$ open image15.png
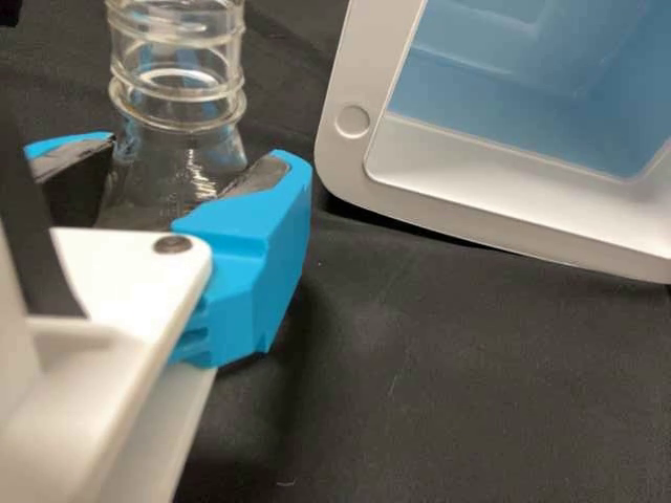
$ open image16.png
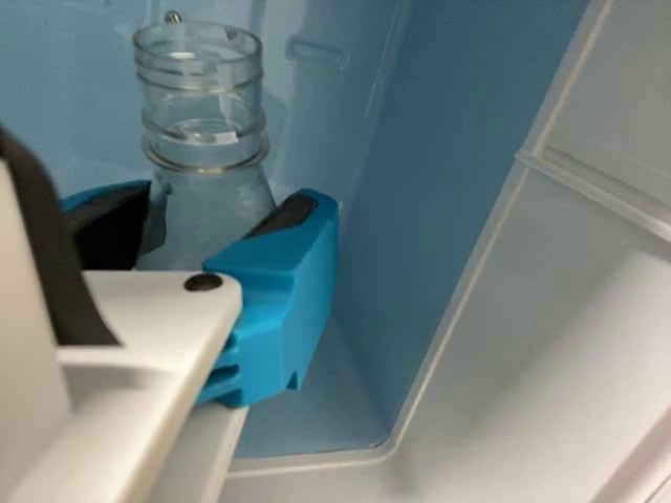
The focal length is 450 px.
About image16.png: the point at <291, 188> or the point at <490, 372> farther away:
the point at <291, 188>
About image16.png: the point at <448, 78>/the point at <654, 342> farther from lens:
the point at <448, 78>
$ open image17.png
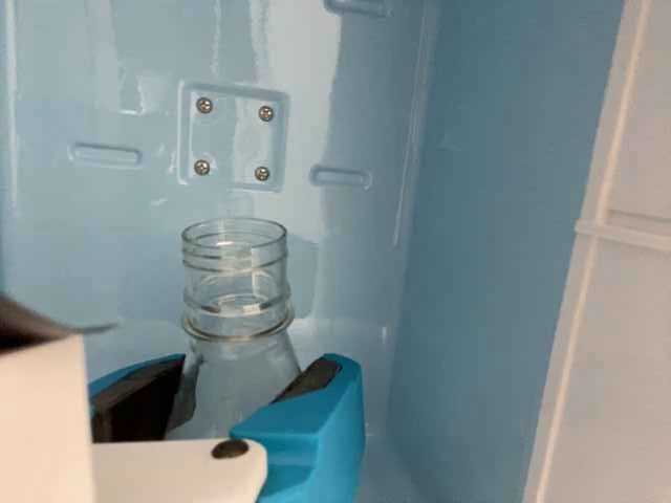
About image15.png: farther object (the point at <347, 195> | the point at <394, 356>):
the point at <347, 195>
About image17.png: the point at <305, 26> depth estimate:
6.4 inches
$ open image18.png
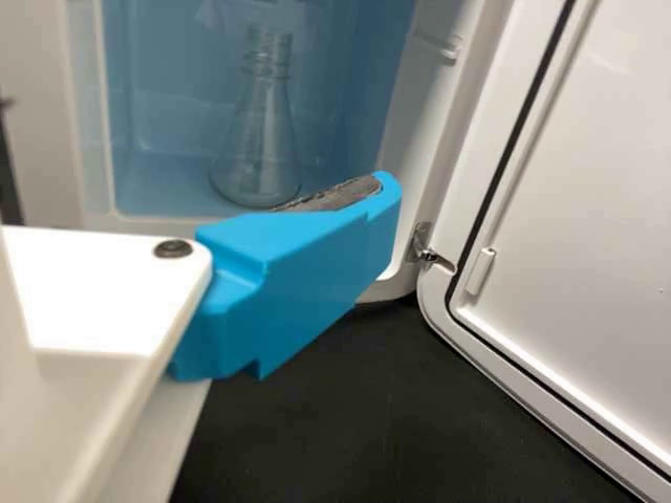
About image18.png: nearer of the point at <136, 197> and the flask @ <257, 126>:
the point at <136, 197>
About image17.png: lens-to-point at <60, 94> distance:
6.0 inches
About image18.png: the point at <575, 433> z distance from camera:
10.3 inches
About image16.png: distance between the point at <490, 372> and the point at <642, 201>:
3.0 inches
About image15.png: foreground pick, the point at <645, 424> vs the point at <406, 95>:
the point at <645, 424>
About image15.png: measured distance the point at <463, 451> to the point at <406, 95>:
10.2 inches
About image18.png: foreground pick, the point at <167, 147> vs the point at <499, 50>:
the point at <499, 50>
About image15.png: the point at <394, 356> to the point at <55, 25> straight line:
13.9 inches
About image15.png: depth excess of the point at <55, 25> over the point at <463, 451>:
6.3 inches
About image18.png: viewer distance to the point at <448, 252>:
12.0 inches
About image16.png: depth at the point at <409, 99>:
9.2 inches
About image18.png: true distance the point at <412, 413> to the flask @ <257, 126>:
12.4 inches
